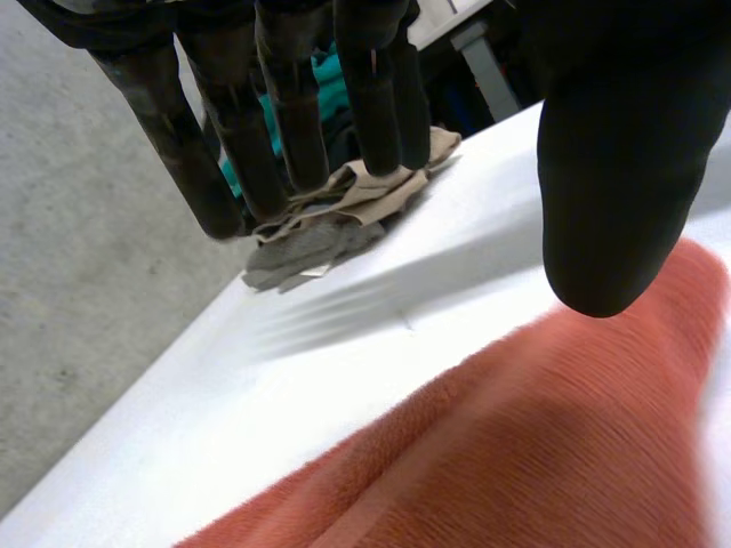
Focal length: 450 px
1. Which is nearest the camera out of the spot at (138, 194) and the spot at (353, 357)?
The spot at (353, 357)
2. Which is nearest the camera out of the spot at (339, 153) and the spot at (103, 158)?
The spot at (339, 153)
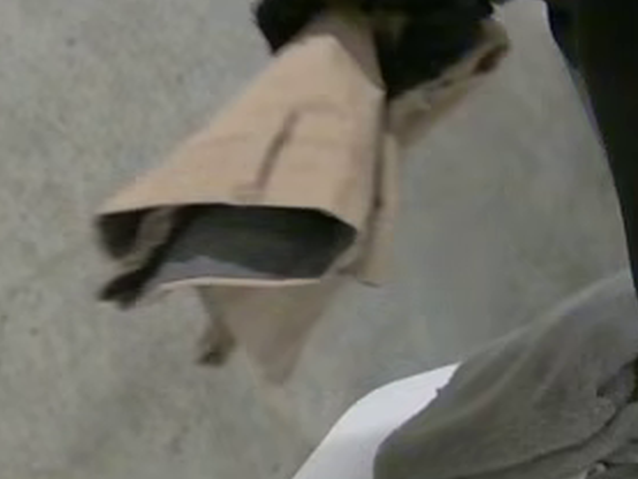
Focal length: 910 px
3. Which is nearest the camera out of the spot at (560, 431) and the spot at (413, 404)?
The spot at (560, 431)
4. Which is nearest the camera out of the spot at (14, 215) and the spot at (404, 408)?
The spot at (14, 215)
